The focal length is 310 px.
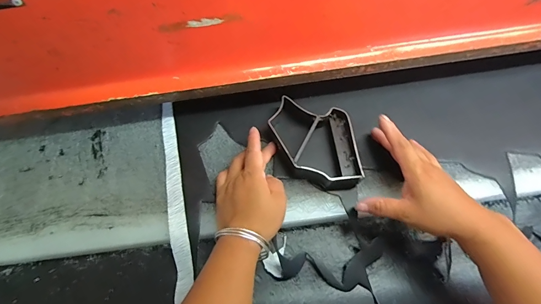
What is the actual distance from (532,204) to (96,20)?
61.8 centimetres

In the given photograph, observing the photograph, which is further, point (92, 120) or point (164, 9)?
point (92, 120)

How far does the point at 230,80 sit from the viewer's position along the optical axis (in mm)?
427

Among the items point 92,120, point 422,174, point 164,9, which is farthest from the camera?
point 92,120

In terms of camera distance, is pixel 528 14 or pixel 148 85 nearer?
pixel 148 85

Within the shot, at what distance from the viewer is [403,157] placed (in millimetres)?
392

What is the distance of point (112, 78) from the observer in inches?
15.11

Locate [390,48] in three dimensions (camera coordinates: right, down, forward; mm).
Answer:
(168, -149, 458)

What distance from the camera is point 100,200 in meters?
0.41

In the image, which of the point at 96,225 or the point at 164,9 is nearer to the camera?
the point at 164,9

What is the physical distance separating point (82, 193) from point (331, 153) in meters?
0.35

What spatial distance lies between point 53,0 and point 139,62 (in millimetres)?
116

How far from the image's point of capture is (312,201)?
0.43 meters

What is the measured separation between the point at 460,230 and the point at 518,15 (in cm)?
32.5

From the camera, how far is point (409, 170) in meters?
0.39

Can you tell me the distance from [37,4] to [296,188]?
36.4 cm

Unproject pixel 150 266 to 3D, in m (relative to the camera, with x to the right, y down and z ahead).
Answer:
(-0.159, 0.150, 0.407)

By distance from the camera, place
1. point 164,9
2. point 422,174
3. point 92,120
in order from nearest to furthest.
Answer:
point 164,9, point 422,174, point 92,120

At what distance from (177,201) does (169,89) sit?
0.15m

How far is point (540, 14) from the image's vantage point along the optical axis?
1.538 feet

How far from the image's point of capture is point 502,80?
0.55 meters

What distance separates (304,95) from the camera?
50.0cm

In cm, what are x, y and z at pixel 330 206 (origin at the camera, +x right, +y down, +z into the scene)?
(7.7, 7.1, 42.8)
